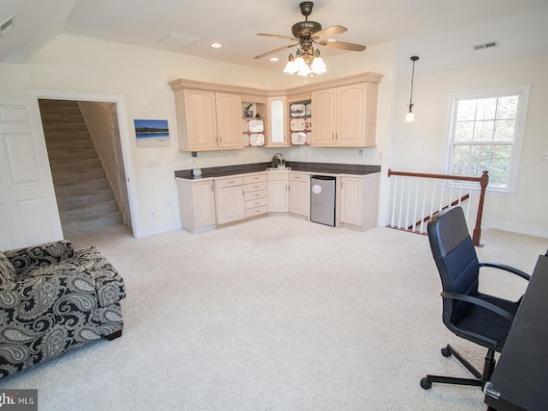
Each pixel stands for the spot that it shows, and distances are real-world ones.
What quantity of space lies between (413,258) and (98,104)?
6.22 m

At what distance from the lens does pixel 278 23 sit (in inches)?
140

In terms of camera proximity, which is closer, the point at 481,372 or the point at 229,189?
the point at 481,372

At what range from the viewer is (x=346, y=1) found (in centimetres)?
299

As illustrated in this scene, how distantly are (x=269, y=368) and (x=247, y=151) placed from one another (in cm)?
451

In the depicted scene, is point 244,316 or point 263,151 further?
point 263,151

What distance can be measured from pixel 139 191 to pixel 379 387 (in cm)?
415

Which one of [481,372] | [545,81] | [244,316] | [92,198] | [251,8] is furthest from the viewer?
[92,198]

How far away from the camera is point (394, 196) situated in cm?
491

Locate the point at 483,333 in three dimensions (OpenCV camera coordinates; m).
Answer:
(1.11, 0.68, 1.54)

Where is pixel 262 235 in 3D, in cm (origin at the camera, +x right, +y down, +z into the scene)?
(-18, 47, 470)

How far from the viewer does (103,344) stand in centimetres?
229

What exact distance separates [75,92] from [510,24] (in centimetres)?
552

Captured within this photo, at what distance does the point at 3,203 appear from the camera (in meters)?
3.49

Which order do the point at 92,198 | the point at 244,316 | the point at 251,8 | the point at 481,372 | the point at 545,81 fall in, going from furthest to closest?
the point at 92,198
the point at 545,81
the point at 251,8
the point at 244,316
the point at 481,372

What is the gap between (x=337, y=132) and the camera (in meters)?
4.88

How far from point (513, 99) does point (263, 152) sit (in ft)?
14.3

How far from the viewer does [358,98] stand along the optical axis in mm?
4512

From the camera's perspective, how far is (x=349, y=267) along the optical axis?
3484mm

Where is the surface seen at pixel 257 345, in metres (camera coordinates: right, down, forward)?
(-0.12, 1.05, 2.21)

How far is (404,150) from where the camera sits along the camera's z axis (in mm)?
6088

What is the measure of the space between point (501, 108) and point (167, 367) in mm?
5893

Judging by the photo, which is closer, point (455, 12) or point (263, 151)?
point (455, 12)
